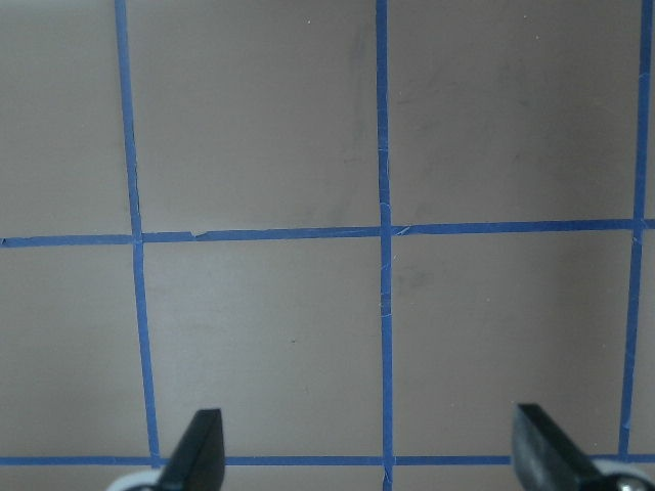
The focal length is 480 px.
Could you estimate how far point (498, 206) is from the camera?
0.450 metres

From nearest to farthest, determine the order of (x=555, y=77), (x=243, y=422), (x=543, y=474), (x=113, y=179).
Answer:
(x=543, y=474) < (x=555, y=77) < (x=113, y=179) < (x=243, y=422)

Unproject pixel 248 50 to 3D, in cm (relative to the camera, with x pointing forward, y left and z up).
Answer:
(44.1, 7.5, 18.1)

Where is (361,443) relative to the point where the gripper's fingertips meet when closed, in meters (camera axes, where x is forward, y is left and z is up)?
(0.331, -0.021, -0.147)

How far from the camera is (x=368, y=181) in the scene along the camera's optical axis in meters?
0.452

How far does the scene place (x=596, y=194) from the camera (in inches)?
17.48

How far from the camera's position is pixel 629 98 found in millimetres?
430

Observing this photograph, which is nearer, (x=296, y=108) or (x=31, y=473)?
(x=296, y=108)

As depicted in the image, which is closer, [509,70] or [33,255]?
[509,70]

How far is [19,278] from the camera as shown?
0.484 metres

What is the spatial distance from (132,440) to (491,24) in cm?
54.5

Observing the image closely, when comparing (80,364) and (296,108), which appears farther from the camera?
(80,364)

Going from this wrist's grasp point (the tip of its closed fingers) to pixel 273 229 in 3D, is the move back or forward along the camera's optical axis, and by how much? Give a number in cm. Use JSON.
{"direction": "forward", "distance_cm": 30.3}

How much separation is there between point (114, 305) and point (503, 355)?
393 mm

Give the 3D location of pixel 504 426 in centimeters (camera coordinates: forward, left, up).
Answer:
(48.1, -17.6, -18.3)

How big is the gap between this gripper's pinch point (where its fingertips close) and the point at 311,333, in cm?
32.0

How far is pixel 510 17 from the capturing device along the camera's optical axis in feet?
1.395

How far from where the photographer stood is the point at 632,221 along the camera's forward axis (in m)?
0.446

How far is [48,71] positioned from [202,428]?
453 mm

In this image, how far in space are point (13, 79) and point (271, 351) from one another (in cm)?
36.4

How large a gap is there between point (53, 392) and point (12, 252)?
153mm

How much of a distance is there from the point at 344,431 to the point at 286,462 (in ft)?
0.234

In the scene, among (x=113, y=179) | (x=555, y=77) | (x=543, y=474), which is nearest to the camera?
(x=543, y=474)

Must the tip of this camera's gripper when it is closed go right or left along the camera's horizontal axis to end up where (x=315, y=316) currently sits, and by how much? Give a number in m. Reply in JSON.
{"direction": "left", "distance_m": 0.026}

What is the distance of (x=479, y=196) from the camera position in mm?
450

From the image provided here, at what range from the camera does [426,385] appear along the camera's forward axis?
47.9 centimetres

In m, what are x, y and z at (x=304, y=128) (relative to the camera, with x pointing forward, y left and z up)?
(0.448, 0.024, 0.110)
